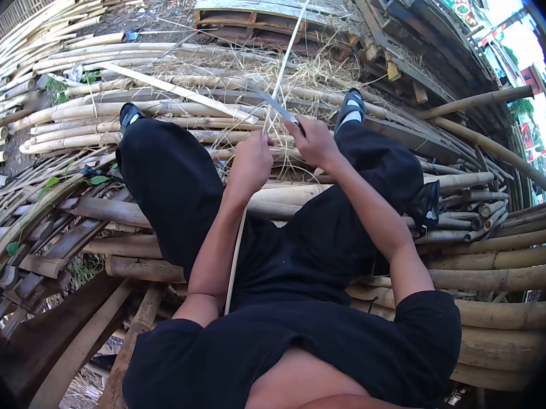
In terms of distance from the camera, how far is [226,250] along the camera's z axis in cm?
33.2

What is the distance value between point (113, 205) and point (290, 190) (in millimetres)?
493

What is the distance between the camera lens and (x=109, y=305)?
40.2 centimetres

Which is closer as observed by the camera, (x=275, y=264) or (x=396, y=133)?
(x=275, y=264)

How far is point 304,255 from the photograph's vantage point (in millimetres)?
431

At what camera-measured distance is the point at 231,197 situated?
0.317 meters

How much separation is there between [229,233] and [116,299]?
46.7cm

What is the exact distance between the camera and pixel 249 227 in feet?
1.453

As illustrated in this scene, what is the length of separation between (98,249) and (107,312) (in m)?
0.191

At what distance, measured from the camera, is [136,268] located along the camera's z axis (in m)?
0.476

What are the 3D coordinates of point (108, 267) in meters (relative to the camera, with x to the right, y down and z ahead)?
(-0.469, 0.187, 0.444)

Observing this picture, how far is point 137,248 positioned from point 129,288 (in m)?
0.156

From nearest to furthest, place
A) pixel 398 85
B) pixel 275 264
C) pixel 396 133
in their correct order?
1. pixel 275 264
2. pixel 396 133
3. pixel 398 85

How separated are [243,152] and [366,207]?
0.240m

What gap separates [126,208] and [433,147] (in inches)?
57.06

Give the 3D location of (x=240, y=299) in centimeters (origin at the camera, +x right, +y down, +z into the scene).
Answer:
(-5.9, 17.6, 35.6)

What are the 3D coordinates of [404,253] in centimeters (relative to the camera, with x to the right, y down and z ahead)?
(23.7, 9.0, 31.8)

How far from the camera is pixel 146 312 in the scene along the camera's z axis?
0.421 m

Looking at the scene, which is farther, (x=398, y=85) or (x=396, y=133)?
(x=398, y=85)

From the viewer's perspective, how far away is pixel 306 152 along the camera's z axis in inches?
14.60

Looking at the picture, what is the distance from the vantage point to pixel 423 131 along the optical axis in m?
0.941

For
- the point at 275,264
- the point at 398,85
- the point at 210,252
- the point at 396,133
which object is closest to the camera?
the point at 210,252
